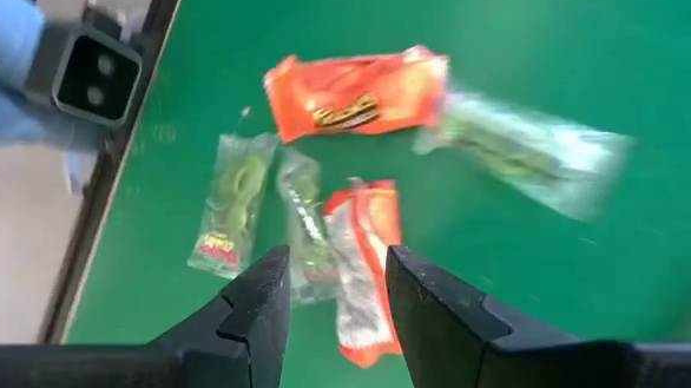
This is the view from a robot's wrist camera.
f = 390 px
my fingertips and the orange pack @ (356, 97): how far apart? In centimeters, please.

9.3 cm.

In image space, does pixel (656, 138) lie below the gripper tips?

No.

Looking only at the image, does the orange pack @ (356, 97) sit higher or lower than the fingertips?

Higher.

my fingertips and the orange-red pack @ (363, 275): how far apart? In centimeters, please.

5.8 cm.

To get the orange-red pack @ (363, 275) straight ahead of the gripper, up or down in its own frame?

Down.

